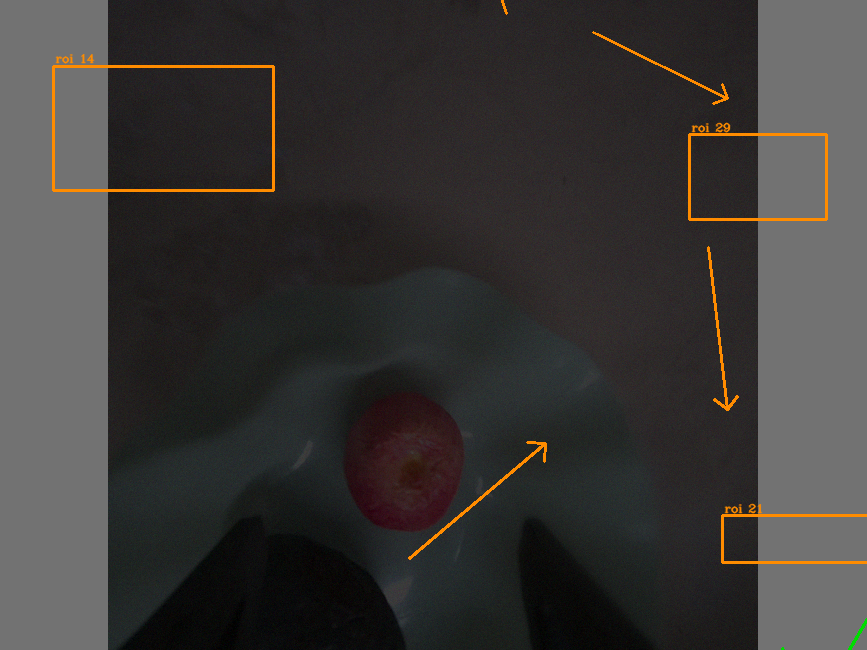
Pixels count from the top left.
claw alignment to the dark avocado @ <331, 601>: Left 2.2 cm / down 6.4 cm
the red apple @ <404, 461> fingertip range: 6.1 cm
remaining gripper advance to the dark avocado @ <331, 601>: 2.3 cm
